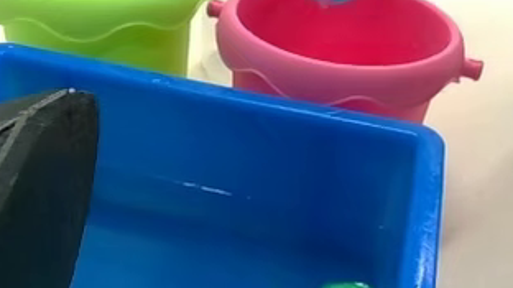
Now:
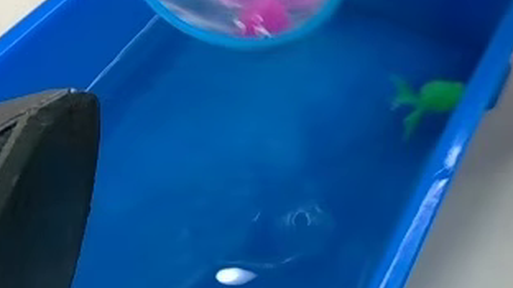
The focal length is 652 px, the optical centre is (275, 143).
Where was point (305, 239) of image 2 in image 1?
out of view
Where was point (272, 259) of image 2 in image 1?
out of view
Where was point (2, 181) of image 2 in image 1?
on the gripper
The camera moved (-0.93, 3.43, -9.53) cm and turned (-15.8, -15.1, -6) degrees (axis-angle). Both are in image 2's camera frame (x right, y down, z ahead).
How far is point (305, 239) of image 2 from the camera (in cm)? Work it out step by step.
Same point in image 1: out of view, so can't triangulate
Estimated depth ≈ 27.8 cm
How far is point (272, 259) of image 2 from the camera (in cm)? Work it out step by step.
Same point in image 1: out of view, so can't triangulate
Estimated depth ≈ 27.2 cm
